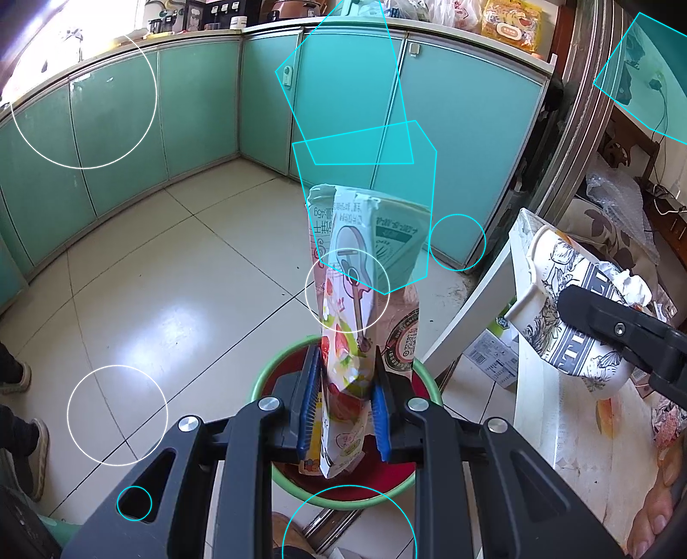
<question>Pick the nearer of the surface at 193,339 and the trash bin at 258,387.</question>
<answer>trash bin at 258,387</answer>
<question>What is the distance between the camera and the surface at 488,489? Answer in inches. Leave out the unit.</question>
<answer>1.8</answer>
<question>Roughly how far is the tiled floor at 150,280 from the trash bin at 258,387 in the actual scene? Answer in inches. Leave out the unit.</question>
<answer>24.8</answer>
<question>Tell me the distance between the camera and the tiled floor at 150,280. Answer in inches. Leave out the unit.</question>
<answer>25.7</answer>
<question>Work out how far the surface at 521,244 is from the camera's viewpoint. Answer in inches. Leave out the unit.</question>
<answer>10.5</answer>
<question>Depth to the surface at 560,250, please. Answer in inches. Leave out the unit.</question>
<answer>3.9</answer>
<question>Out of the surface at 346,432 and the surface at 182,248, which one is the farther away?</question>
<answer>surface at 182,248</answer>
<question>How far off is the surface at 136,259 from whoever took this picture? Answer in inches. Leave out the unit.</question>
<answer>27.4</answer>
